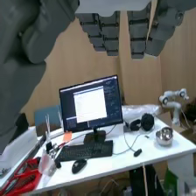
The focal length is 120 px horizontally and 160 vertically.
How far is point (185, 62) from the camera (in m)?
2.818
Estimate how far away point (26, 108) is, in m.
2.764
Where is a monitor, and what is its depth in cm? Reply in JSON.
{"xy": [91, 105], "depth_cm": 109.6}
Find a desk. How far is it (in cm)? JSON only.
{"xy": [122, 156], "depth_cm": 82.3}
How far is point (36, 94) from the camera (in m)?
2.732
